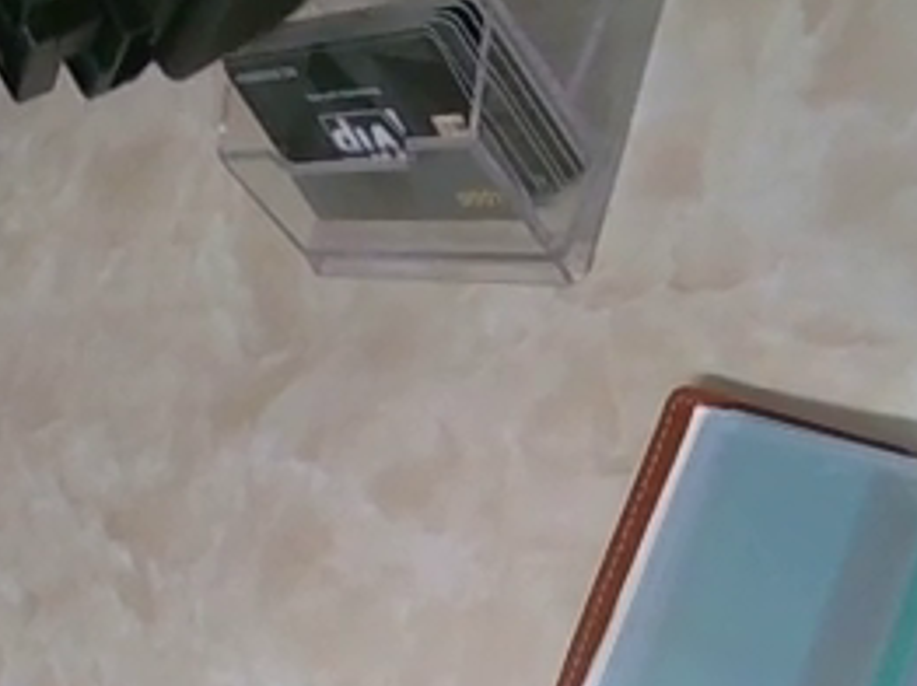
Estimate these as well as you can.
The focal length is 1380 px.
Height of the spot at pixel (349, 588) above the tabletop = 0.000m
